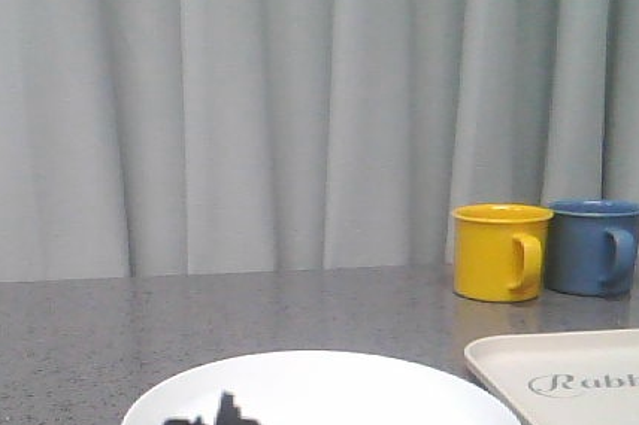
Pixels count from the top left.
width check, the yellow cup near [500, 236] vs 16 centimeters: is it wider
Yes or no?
No.

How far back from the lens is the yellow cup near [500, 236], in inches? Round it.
22 inches.

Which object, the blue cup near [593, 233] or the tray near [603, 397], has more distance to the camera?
The blue cup.

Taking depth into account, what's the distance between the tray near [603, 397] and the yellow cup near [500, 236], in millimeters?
195 millimeters.

